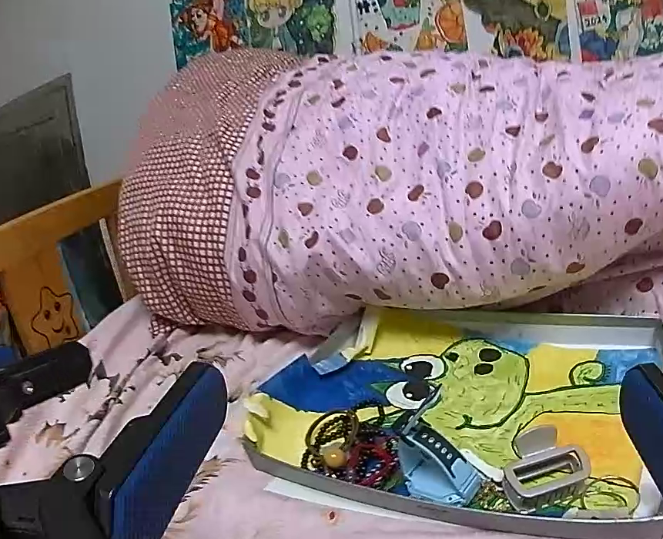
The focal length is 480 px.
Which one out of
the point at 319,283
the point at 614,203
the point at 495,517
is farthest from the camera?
the point at 319,283

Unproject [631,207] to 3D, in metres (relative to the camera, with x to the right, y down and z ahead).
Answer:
(0.263, -0.052, 0.356)

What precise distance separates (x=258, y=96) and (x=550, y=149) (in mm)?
410

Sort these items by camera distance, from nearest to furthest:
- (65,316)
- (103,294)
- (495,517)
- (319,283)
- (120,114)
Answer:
(495,517)
(319,283)
(65,316)
(120,114)
(103,294)

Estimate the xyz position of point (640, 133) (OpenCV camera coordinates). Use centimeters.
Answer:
(27.4, -12.1, 34.7)

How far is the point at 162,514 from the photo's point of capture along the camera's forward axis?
0.083 metres

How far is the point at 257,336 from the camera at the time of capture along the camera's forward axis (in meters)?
0.621

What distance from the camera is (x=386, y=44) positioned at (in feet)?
3.537

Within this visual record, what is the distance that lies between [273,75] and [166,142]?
19.0cm

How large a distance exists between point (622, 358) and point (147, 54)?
142.5 cm

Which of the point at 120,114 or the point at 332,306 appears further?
the point at 120,114

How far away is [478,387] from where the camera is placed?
438mm

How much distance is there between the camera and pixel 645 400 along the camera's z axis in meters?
0.087

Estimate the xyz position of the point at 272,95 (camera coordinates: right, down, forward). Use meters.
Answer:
(-0.088, -0.239, 0.629)

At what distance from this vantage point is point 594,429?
34.0 centimetres

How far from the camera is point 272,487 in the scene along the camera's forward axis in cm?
38.2

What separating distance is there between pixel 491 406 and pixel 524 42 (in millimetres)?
941

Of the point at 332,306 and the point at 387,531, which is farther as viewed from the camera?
the point at 332,306

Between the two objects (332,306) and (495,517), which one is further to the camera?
(332,306)

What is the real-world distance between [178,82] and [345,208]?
44.9 centimetres

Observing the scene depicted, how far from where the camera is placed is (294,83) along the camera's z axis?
0.641 m

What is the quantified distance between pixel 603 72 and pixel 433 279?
0.356 metres

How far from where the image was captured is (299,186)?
0.538 meters
